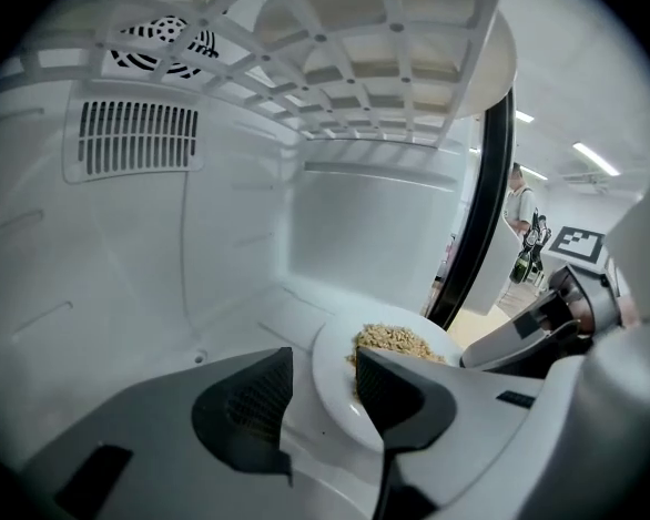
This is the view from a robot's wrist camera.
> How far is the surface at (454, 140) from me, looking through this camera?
About 12.4 centimetres.
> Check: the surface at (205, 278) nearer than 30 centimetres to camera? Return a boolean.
True
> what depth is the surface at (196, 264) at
About 13.0 centimetres.
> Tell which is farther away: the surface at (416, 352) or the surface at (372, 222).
The surface at (372, 222).
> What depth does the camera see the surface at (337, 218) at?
About 20.6 centimetres.
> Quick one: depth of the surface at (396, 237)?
About 18.2 centimetres.
